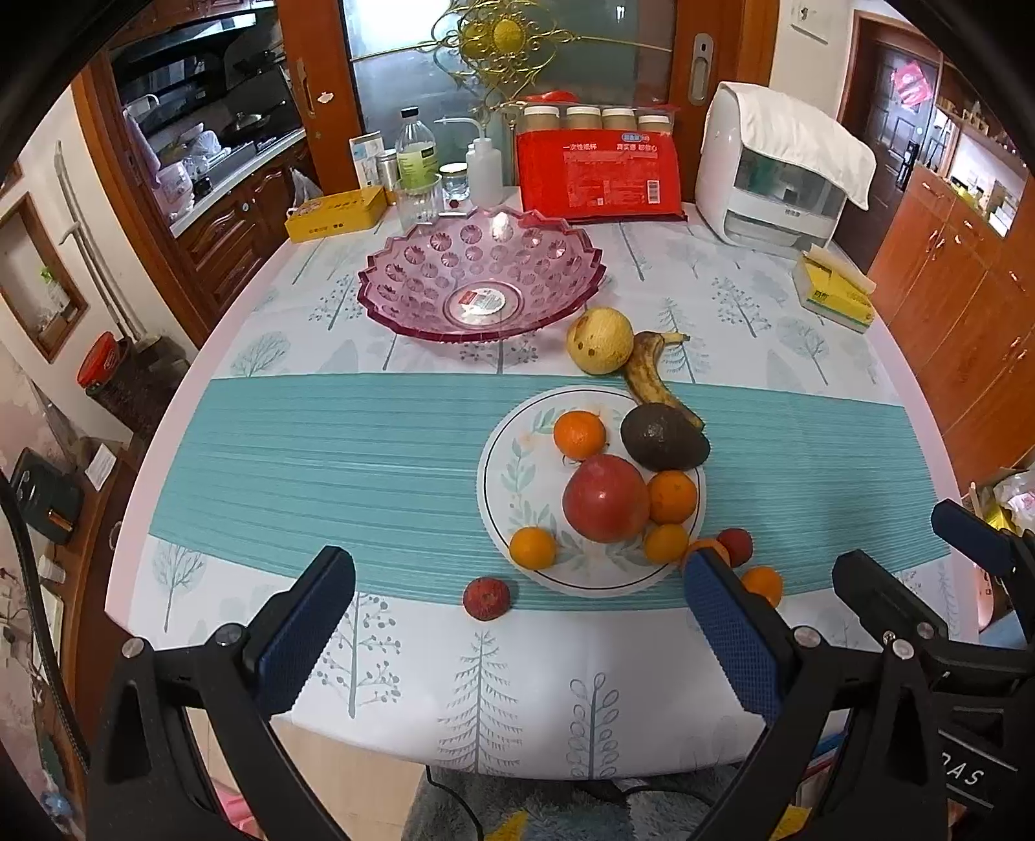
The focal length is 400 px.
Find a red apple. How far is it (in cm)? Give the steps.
Position in the image: (605, 497)
Opposite edges: (606, 454), (606, 543)
Apparent span = 543 - 454 = 89 px
True span ~ 6.6 cm
Distance from the camera = focal length * true span / apparent span = 400 * 6.6 / 89 = 29.7 cm
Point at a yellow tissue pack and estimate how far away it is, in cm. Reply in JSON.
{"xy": [835, 292], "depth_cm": 42.8}
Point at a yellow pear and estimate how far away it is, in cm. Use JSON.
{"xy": [600, 340], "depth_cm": 35.1}
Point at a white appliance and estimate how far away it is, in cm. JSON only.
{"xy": [777, 169], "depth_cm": 41.6}
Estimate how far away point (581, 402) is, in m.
0.39
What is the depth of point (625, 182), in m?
0.52
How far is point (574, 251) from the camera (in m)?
0.44
